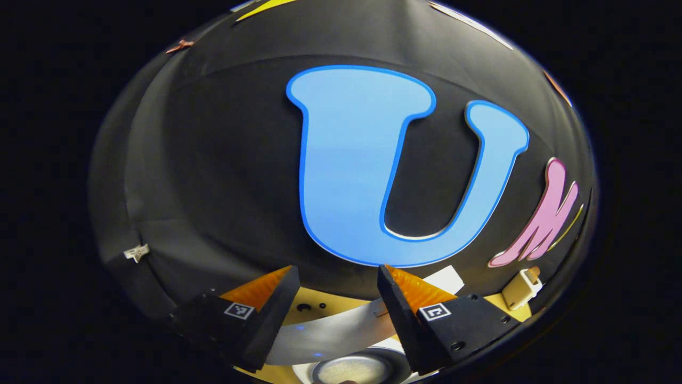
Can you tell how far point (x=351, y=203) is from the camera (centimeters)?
Roughly 22.7 centimeters.
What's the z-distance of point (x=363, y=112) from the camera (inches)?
Roughly 6.7 inches.
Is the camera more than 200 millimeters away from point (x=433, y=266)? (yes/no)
Yes.
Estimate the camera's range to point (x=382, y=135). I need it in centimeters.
Roughly 17.9 centimeters.
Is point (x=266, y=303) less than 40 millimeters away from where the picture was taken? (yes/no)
No.
